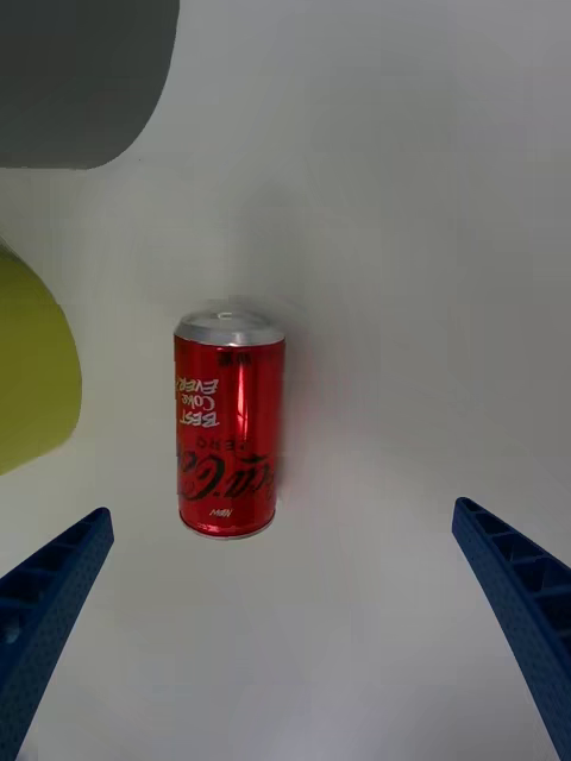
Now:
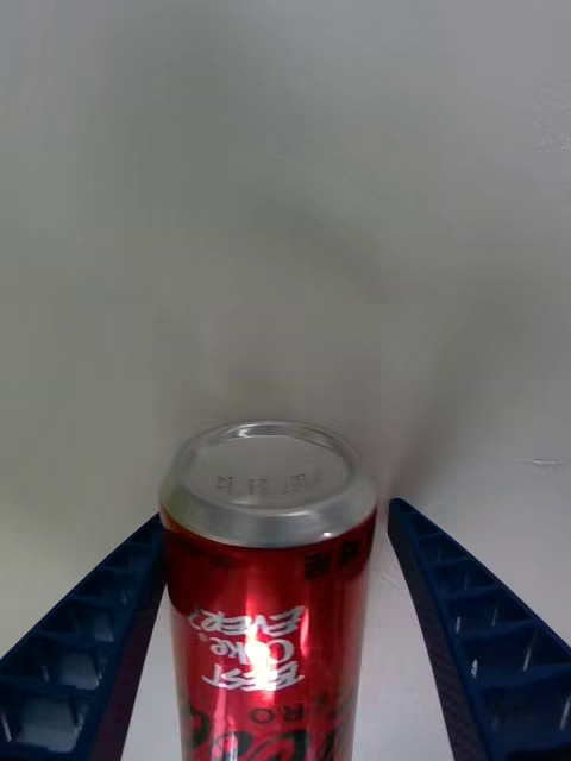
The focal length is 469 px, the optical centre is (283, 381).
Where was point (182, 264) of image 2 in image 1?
[229, 219]
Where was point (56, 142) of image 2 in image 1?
[179, 148]
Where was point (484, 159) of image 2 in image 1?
[379, 172]
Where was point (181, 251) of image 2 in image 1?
[229, 211]
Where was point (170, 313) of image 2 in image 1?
[220, 246]
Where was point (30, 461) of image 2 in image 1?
[143, 326]
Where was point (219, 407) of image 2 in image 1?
[238, 304]
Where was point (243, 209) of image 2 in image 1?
[260, 191]
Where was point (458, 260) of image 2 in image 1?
[364, 229]
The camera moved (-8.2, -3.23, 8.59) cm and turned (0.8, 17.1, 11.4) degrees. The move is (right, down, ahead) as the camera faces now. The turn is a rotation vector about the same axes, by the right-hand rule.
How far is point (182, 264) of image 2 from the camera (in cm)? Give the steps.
Same point in image 1: (229, 219)
Lens distortion: small
Corrected for the turn = (229, 219) rotated by (-0.8, -17.1, -11.4) degrees = (44, 241)
Disparity in x = 44 − 182 = -138 px
Pixels from centre = 44 − 283 = -239 px
Depth = (focal length × move right − pixels from centre × move ahead) ÷ disparity = (469 × (-8.2) − (-239) × 8.59) ÷ (-138) = (-3845.8 − (-2053.01)) ÷ (-138) = -1792.79 ÷ (-138) = 13.0 cm
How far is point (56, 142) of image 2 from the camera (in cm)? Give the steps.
Same point in image 1: (179, 148)
Lens distortion: small
Corrected for the turn = (179, 148) rotated by (-0.8, -17.1, -11.4) degrees = (-34, 168)
Disparity in x = -34 − 56 = -90 px
Pixels from centre = -34 − 283 = -317 px
Depth = (focal length × move right − pixels from centre × move ahead) ÷ disparity = (469 × (-8.2) − (-317) × 8.59) ÷ (-90) = (-3845.8 − (-2723.03)) ÷ (-90) = -1122.77 ÷ (-90) = 12.5 cm
